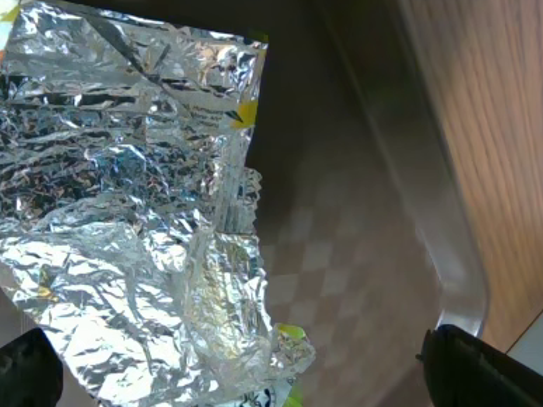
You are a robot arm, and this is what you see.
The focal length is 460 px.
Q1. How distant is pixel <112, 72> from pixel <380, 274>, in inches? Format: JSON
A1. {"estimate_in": 5.5}

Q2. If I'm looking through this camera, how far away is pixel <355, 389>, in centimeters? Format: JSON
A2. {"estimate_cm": 21.4}

